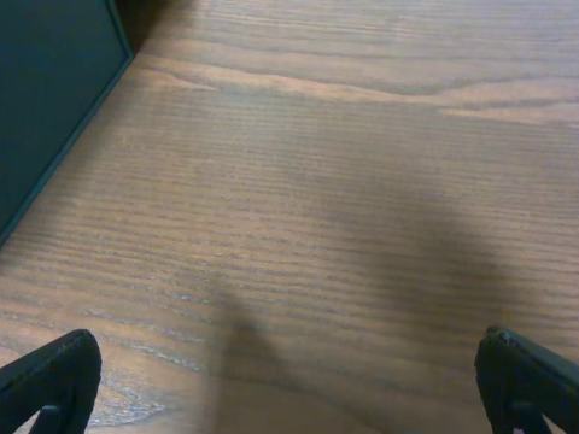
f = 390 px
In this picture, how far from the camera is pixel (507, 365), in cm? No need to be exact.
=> Around 8 centimetres.
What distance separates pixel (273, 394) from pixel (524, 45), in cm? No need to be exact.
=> ~29 centimetres
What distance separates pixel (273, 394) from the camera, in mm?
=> Looks like 149 millimetres.
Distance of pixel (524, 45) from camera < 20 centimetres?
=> No.
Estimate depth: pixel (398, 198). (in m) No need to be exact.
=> Its depth is about 0.20 metres.
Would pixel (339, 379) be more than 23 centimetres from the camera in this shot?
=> No.
